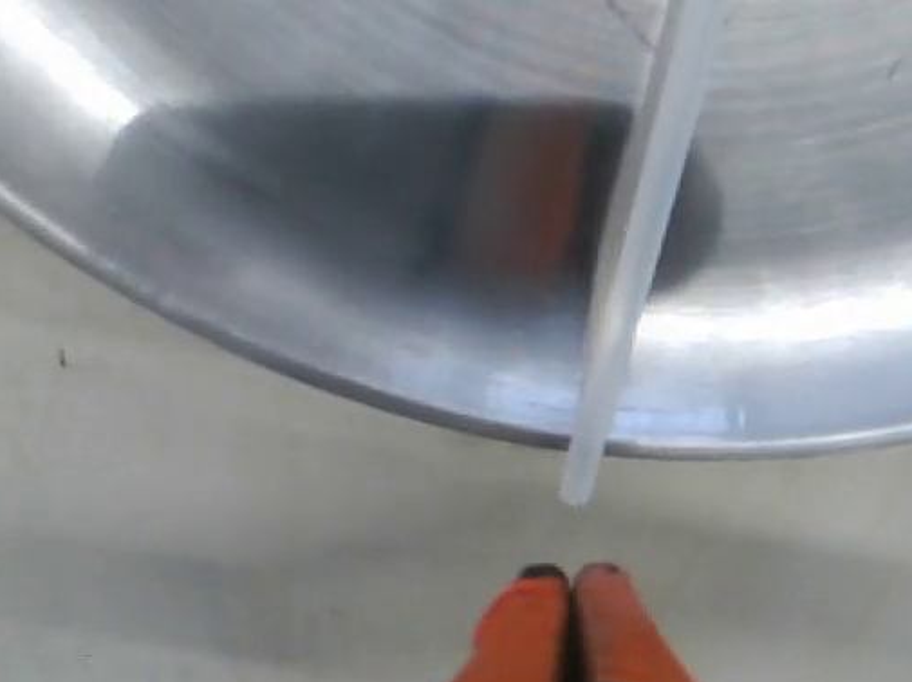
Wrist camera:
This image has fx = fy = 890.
1. If I want the fingers aimed exactly at the round shiny stainless-steel plate at pixel (354, 190), how do I shift them without going forward? Use centimeters. Reply in plain English.
For the TCP to aim directly at the round shiny stainless-steel plate at pixel (354, 190), the required in-plane correction is 3.1 cm to the left and 5.5 cm up.
2. Gripper aimed at the thin translucent whitish plastic stick at pixel (660, 143), within 3.1 cm? Reply YES or NO.
NO.
3. Estimate how much forward motion is left before the fingertips draw even with the round shiny stainless-steel plate at pixel (354, 190). Use centimeters. Reply in plain English.
Measured along the approach axis, the fingertips are short of the round shiny stainless-steel plate at pixel (354, 190) by 2.4 cm.
4. Would the hand remain short of the thin translucent whitish plastic stick at pixel (660, 143) following a 3 cm forward move along its axis? Reply YES or NO.
NO.
